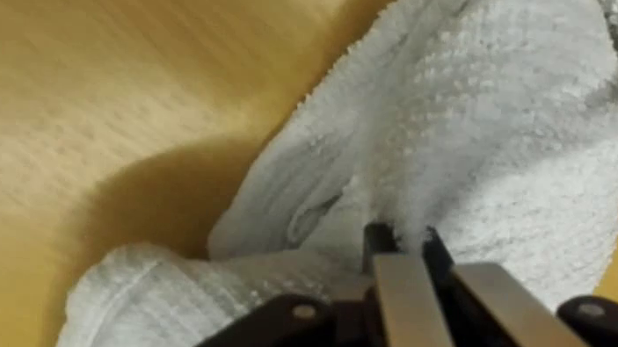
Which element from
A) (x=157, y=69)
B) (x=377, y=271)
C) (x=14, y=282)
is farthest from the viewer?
(x=14, y=282)

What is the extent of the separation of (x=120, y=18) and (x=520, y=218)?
121 mm

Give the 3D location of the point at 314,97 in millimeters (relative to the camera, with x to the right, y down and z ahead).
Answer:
(1, -23, 195)

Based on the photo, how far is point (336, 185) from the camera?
195 millimetres

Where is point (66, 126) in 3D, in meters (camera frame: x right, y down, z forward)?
(-0.073, -0.014, 0.191)

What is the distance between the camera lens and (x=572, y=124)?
0.544ft

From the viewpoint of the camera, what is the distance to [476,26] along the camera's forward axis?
0.536 ft

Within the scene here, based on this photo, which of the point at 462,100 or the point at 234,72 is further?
the point at 234,72

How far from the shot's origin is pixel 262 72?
0.19 metres

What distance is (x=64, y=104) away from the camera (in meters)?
0.19

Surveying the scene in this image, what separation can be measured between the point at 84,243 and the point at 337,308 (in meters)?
0.11

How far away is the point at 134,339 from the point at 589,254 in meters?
0.13

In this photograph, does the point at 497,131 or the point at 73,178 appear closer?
the point at 497,131

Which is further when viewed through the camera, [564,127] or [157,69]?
[157,69]

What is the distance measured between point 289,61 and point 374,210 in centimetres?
5.5

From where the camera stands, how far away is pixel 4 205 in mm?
199

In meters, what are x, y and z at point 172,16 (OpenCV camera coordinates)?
(-0.039, -0.045, 0.182)

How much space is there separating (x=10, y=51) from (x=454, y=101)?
122 mm

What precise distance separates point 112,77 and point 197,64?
0.03 m

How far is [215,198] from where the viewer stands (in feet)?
0.69

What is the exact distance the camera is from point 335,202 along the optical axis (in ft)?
0.63

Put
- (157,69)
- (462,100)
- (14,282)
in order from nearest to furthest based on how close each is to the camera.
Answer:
(462,100), (157,69), (14,282)

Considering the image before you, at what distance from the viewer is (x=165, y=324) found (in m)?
0.17
